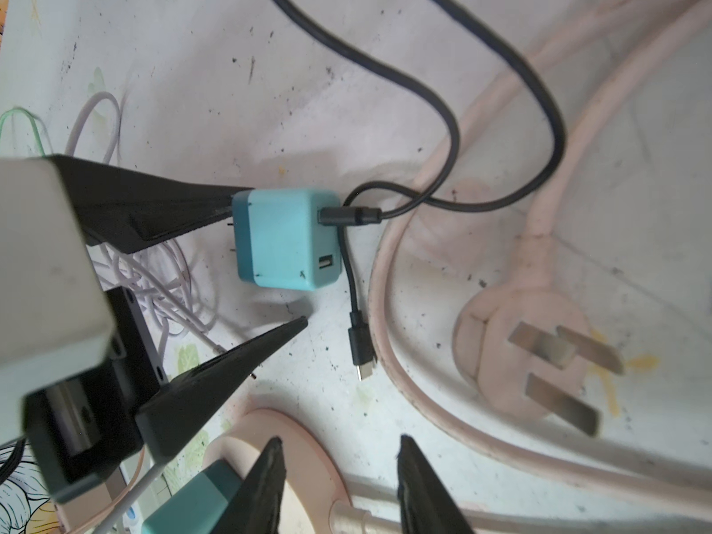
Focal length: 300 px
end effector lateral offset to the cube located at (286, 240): 2 centimeters to the left
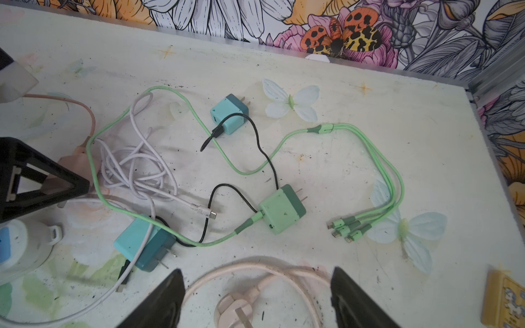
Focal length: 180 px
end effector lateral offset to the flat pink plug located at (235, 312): 2 centimeters to the left
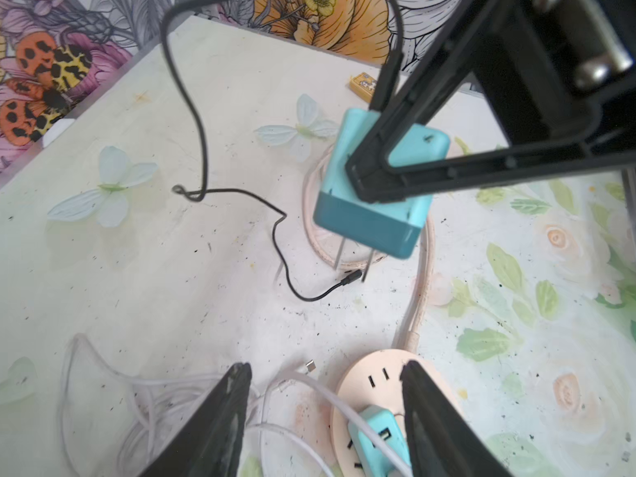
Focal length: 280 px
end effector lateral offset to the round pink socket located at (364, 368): 3 centimeters to the right
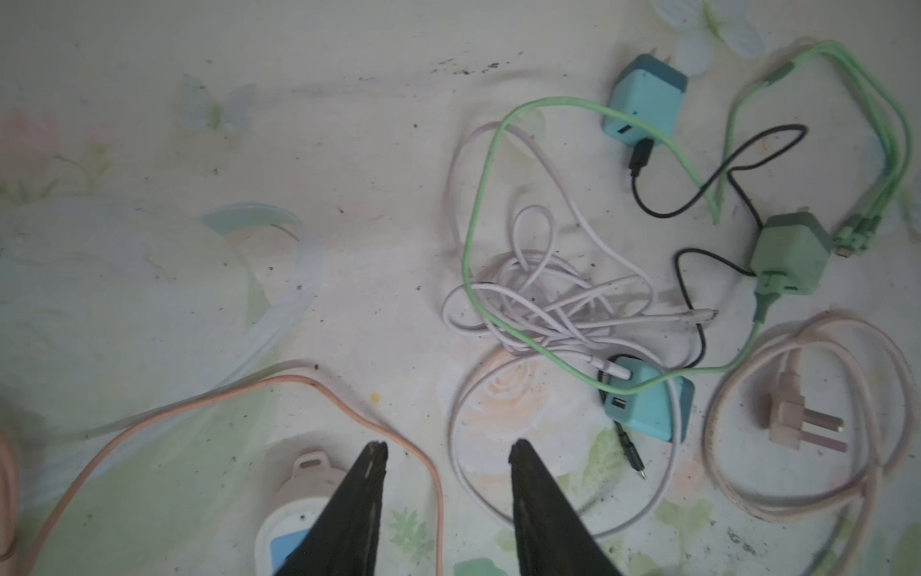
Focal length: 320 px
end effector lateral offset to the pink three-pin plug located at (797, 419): 24 centimeters to the right
